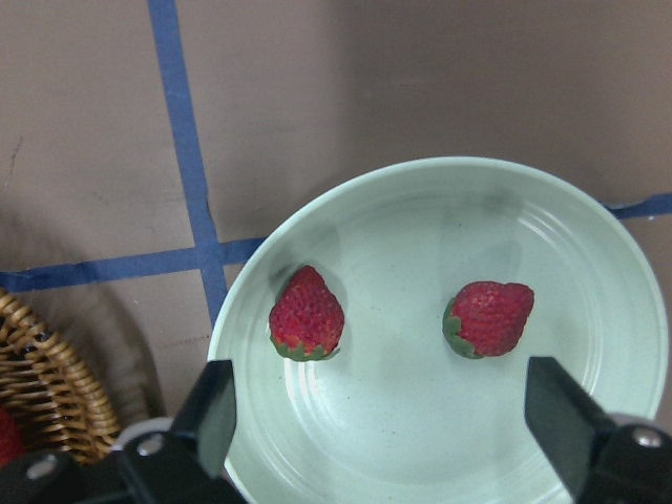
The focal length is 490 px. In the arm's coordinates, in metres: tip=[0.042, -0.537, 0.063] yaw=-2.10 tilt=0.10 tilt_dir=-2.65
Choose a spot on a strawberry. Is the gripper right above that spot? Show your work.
Strawberry: pixel (486, 315)
Spot straight below the gripper: (362, 303)
Error right in the image ~ 0.047 m
Error up in the image ~ 0.002 m
Image right, in the arm's axes = (cos(yaw), sin(yaw)) = (cos(-2.10), sin(-2.10)) = (-0.505, -0.863)
Image up, in the arm's axes = (-sin(yaw), cos(yaw)) = (0.863, -0.505)
Move = error right * image right + error up * image up = 0.047 * (-0.505, -0.863) + 0.002 * (0.863, -0.505) = (-0.022, -0.042) m
Goal = tip + move = (0.042, -0.537) + (-0.022, -0.042) = (0.020, -0.579) m
Length of the move = sqrt((-0.022)**2 + (-0.042)**2) = 0.047 m
Lined up (within 0.02 m)? 0.047 >= 0.02, so no
